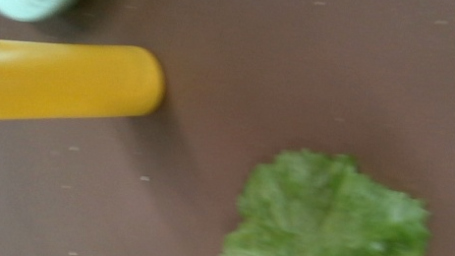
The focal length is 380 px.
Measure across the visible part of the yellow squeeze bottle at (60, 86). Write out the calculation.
Real size ≈ 4.0 cm
Edges: (60, 43), (60, 117)
Size in pixels = 117 − 43 = 74 px
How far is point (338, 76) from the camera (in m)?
0.194
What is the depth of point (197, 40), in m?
0.236
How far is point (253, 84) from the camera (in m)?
0.221
